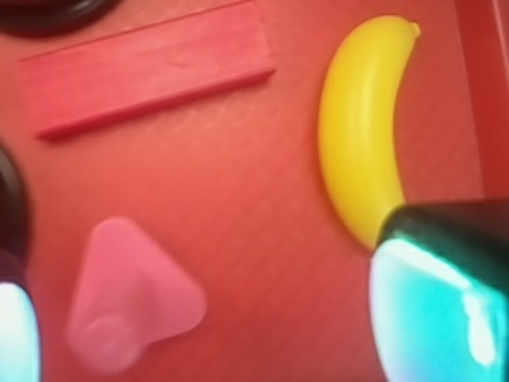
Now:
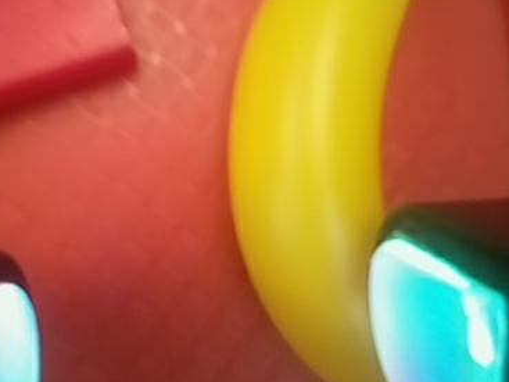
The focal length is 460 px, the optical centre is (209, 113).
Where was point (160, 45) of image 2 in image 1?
[280, 68]
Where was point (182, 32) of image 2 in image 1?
[292, 62]
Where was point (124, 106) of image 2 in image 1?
[261, 99]
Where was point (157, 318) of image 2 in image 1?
[275, 210]
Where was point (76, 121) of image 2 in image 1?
[237, 105]
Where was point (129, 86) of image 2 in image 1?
[264, 89]
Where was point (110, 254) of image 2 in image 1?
[252, 175]
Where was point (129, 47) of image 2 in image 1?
[274, 69]
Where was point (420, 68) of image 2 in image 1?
[419, 89]
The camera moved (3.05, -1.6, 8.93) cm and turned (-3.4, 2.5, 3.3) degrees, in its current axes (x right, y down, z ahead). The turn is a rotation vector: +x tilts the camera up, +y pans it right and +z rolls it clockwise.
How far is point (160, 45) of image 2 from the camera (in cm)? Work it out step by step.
In image 1: (280, 68)
Lens distortion: small
With the camera's turn undone = (280, 68) rotated by (3.4, -2.5, -3.3) degrees = (257, 37)
Disparity in x = 257 - 160 = 97 px
Pixels from centre = 257 - 209 = 48 px
Depth = (focal length × move right - pixels from centre × move ahead) / disparity = (460 × 3.05 - 48 × 8.93) / 97 = (1403 - 428.64) / 97 = 974.36 / 97 = 10.0 cm
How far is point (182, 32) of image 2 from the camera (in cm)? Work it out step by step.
In image 1: (292, 62)
Lens distortion: small
With the camera's turn undone = (292, 62) rotated by (3.4, -2.5, -3.3) degrees = (268, 30)
Disparity in x = 268 - 182 = 86 px
Pixels from centre = 268 - 209 = 59 px
Depth = (focal length × move right - pixels from centre × move ahead) / disparity = (460 × 3.05 - 59 × 8.93) / 86 = (1403 - 526.87) / 86 = 876.13 / 86 = 10.2 cm
